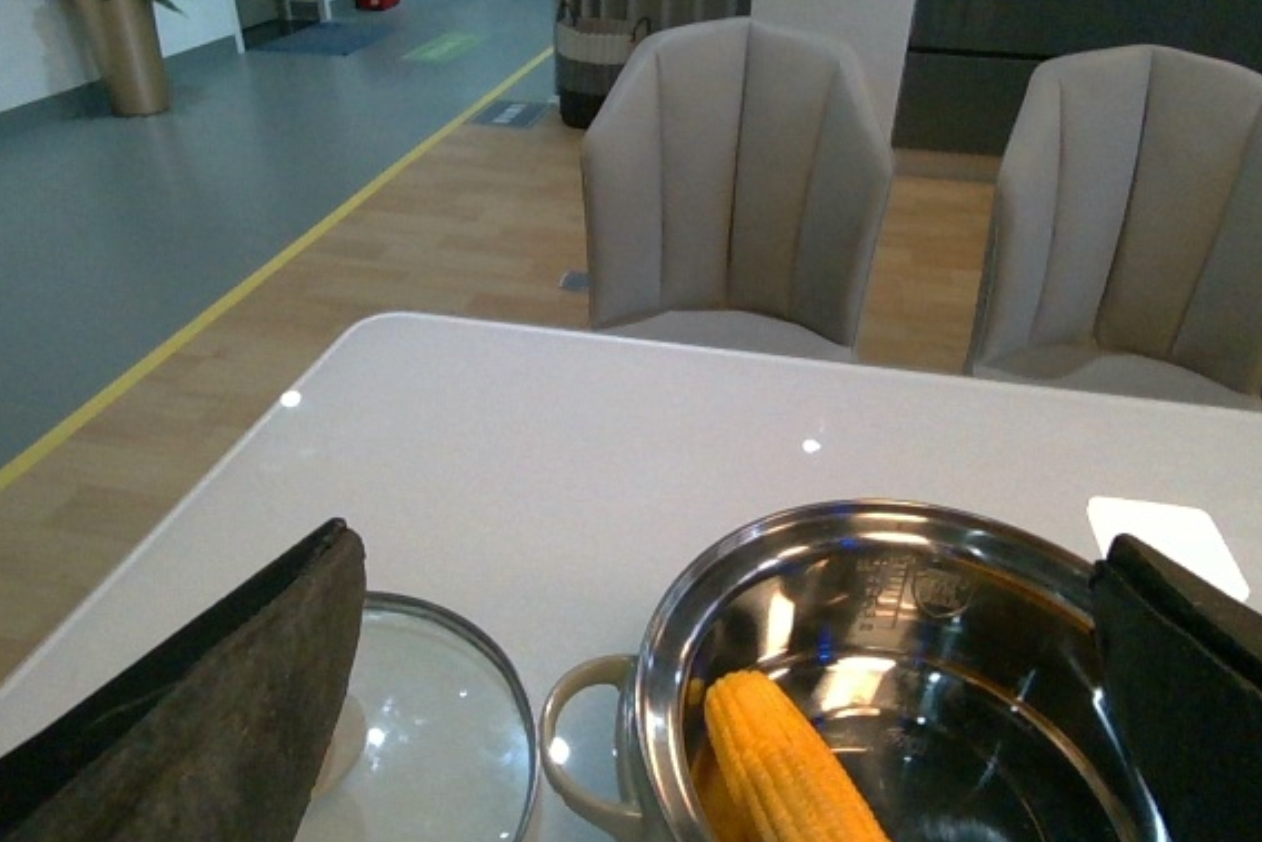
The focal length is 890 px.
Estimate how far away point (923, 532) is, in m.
0.42
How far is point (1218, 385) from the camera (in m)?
1.35
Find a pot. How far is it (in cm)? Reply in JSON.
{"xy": [927, 629], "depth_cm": 42.9}
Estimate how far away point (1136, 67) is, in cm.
129.9
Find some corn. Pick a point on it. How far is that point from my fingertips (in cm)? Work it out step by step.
Where the fingertips would meet: at (720, 557), depth ≈ 10.2 cm
Corn: at (818, 840), depth ≈ 29.9 cm
Ahead = object depth - fingertip depth = 29.9 - 10.2 = 19.7 cm
Right of the fingertips ≈ 5.1 cm
Down from the fingertips ≈ 13.8 cm
Distance = √(ahead² + right² + down²) = √(19.7² + 5.1² + 13.8²) = 24.6 cm
